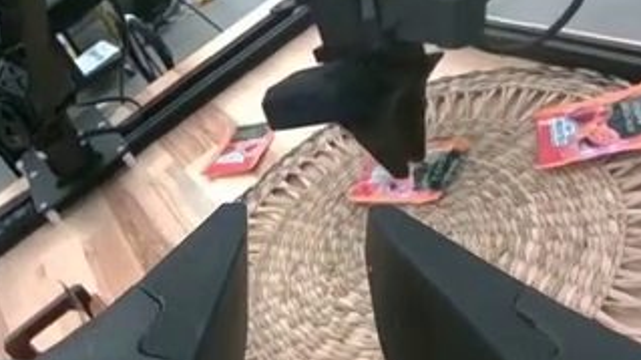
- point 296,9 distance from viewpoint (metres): 0.84
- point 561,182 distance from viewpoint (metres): 0.44
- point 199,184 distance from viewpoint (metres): 0.64
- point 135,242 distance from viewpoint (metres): 0.61
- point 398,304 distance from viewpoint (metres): 0.09
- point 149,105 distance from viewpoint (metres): 0.82
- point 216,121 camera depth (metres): 0.74
